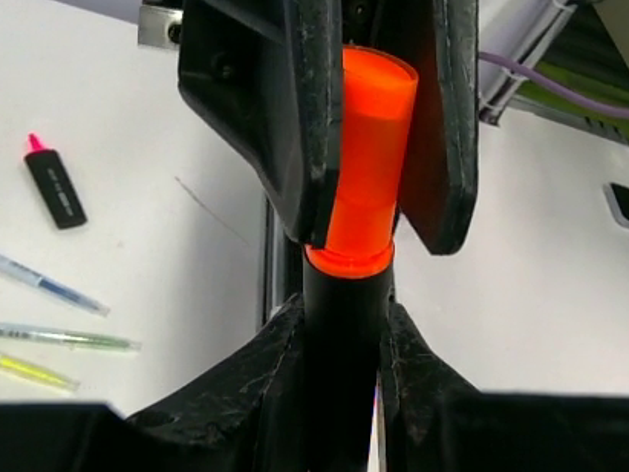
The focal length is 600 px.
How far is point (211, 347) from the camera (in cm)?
48.2
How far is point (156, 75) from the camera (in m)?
0.636
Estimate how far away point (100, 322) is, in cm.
45.6
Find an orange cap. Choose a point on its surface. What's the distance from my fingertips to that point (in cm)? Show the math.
Where the fingertips would meet: pixel (345, 311), depth: about 14.9 cm
Orange cap: pixel (378, 81), depth: about 9.7 cm
Forward = object depth - fingertip depth = 9.7 - 14.9 = -5.2 cm
Right of the fingertips: about 0.7 cm
Down from the fingertips: about -4.3 cm
Straight-line distance = sqrt(forward^2 + right^2 + down^2) = sqrt((-5.2)^2 + 0.7^2 + (-4.3)^2) = 6.8 cm
